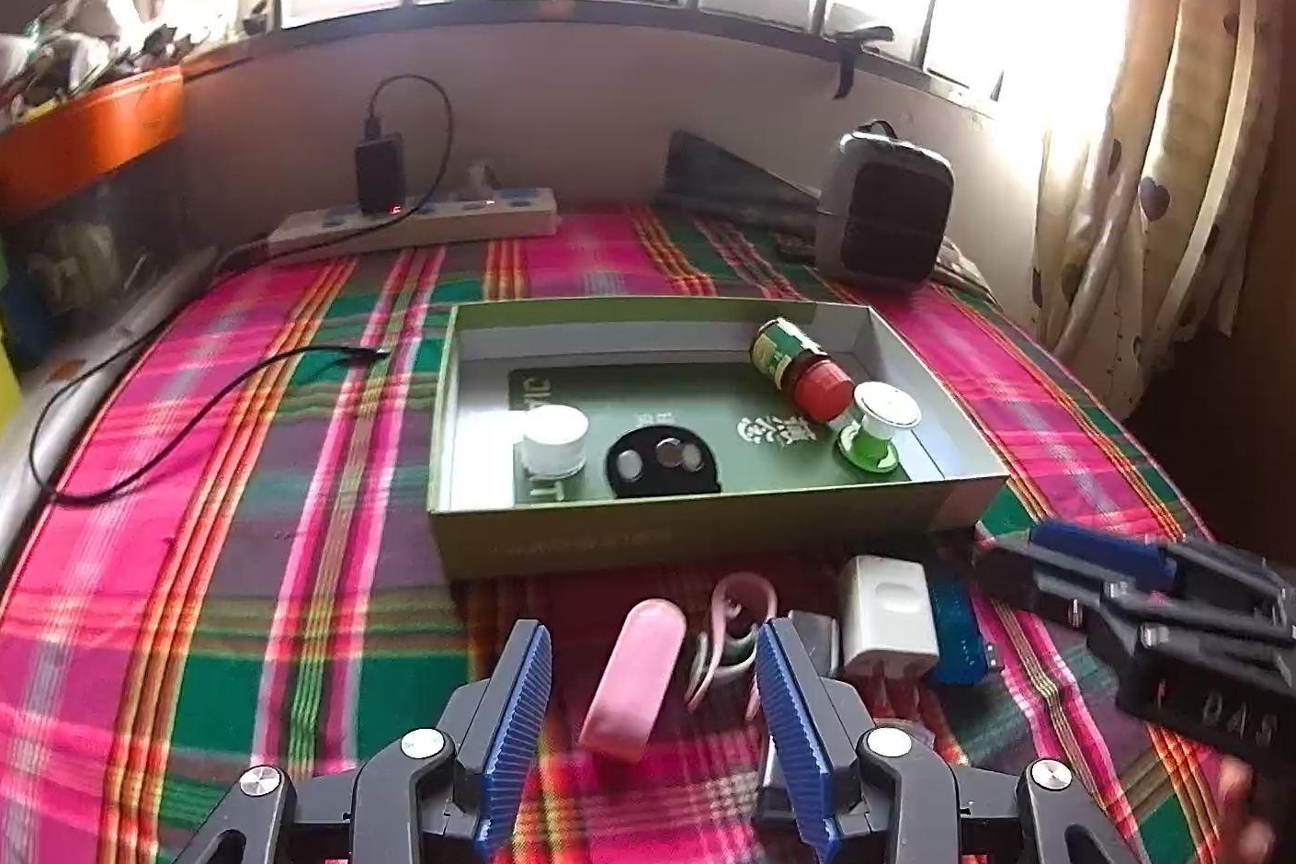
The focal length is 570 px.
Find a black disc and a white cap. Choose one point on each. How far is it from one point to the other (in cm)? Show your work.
Black disc: pixel (662, 461), depth ~ 21.4 cm
White cap: pixel (552, 438), depth ~ 21.9 cm
Gap in the image plane ~ 4.4 cm
Depth gap = 21.9 - 21.4 = 0.5 cm
Distance = sqrt(gap in the image plane**2 + depth gap**2) = sqrt(4.4**2 + 0.5**2) = 4.4 cm
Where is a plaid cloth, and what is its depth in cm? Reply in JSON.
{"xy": [284, 598], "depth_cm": 17.5}
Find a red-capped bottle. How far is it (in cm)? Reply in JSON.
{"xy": [799, 369], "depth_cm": 26.7}
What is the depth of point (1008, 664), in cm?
18.8
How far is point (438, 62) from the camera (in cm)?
39.2
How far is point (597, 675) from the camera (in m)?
0.17
